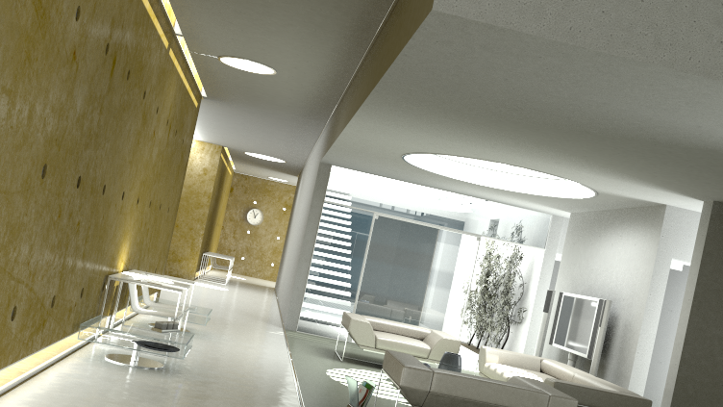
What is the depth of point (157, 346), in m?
7.512
